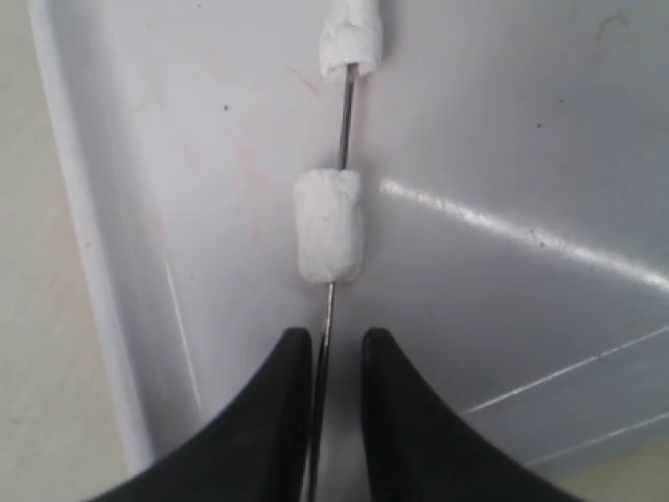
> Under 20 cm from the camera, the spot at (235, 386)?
Yes
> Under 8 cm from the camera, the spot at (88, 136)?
No
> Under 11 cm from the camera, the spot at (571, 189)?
No
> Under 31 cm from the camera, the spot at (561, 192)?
Yes
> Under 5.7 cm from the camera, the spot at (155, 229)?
No
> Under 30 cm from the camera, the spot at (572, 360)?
Yes
